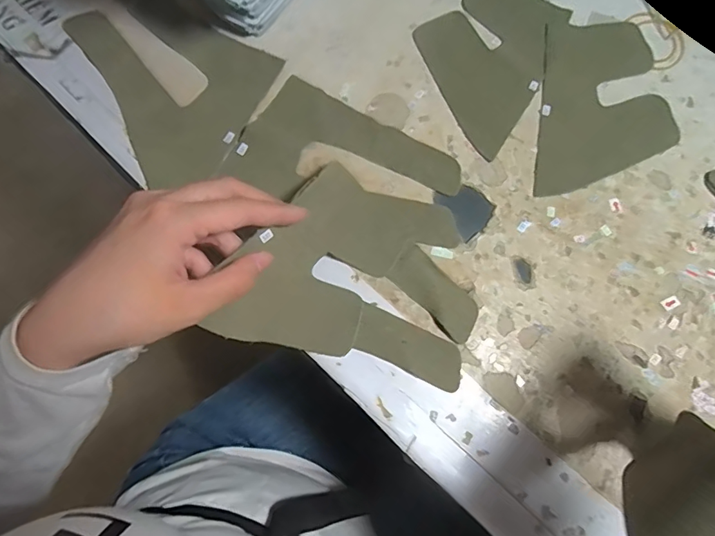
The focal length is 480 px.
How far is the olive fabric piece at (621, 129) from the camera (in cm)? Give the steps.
Edges: (568, 23), (567, 192)
Real span ≈ 12.3 cm
Apparent span = √((568 − 567)² + (192 − 23)²) = 169 px
Distance from the camera = focal length × real span / apparent span = 480 × 12.3 / 169 = 34.9 cm
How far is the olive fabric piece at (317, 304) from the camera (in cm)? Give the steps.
Edges: (218, 266), (471, 328)
Real span ≈ 16.2 cm
Apparent span = √((471 − 218)² + (328 − 266)²) = 260 px
Distance from the camera = focal length × real span / apparent span = 480 × 16.2 / 260 = 29.9 cm
